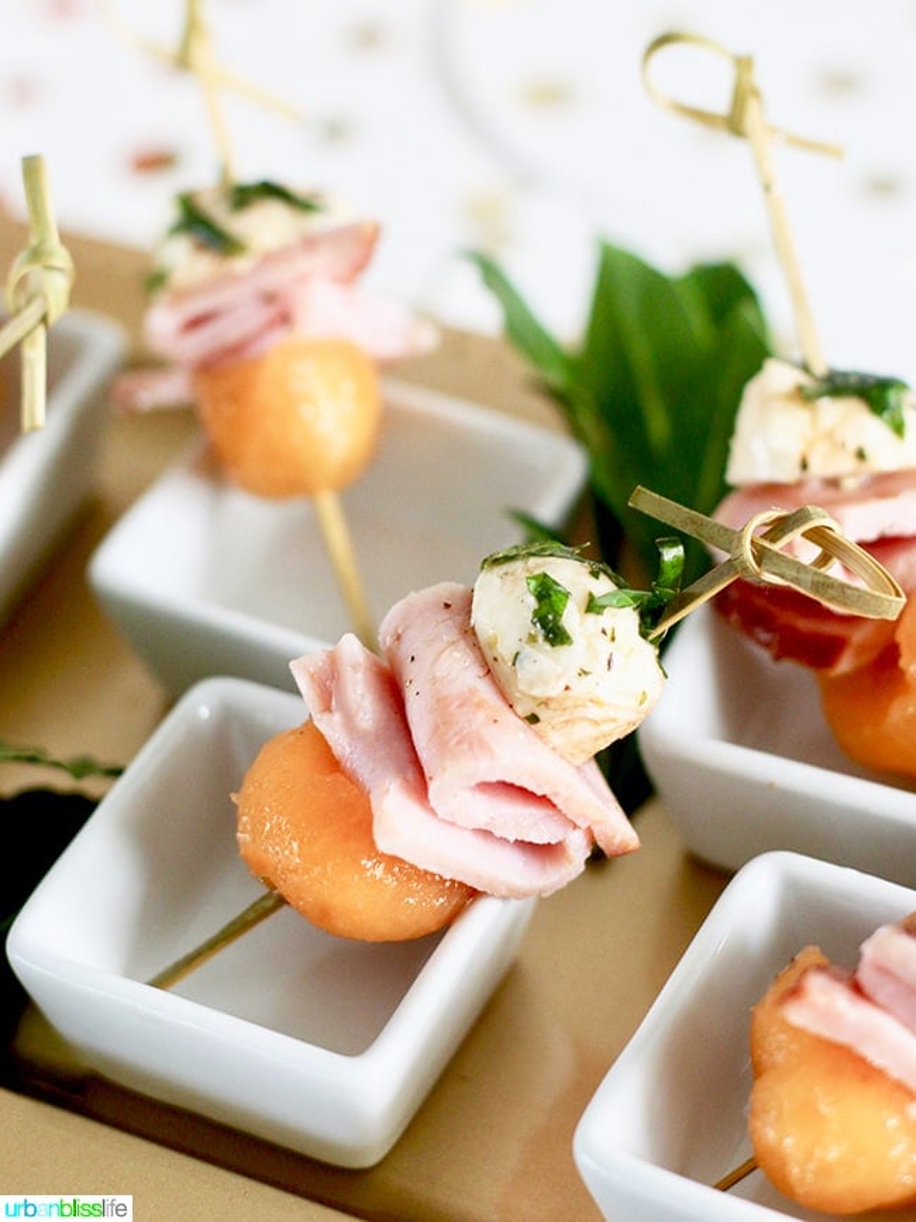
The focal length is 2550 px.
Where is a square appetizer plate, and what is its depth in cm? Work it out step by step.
Position in the image: (275, 551)
Edge pixels: (110, 615), (575, 446)
Apparent size = √((575 - 110)² + (615 - 446)²) = 495 px
Actual size ≈ 7.2 cm
Depth = focal length · actual size / apparent size = 2550 · 7.2 / 495 = 37.1 cm
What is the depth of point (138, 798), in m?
0.303
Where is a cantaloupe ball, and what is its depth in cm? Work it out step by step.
Position in the image: (333, 846)
Edge pixels: (251, 764), (420, 936)
Apparent size = √((420 - 251)² + (936 - 764)²) = 241 px
Actual size ≈ 2.7 cm
Depth = focal length · actual size / apparent size = 2550 · 2.7 / 241 = 28.6 cm
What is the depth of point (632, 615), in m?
0.275
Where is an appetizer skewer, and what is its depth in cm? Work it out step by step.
Position in the image: (484, 732)
Edge pixels: (157, 980), (822, 517)
Apparent size = √((822 - 157)² + (980 - 517)²) = 810 px
Actual size ≈ 8.9 cm
Depth = focal length · actual size / apparent size = 2550 · 8.9 / 810 = 28.0 cm
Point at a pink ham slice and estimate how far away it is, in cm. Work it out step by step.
Position in the image: (272, 315)
Edge pixels: (117, 379), (399, 303)
Apparent size = √((399 - 117)² + (379 - 303)²) = 292 px
Actual size ≈ 4.0 cm
Depth = focal length · actual size / apparent size = 2550 · 4.0 / 292 = 34.9 cm
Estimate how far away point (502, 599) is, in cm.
27.6
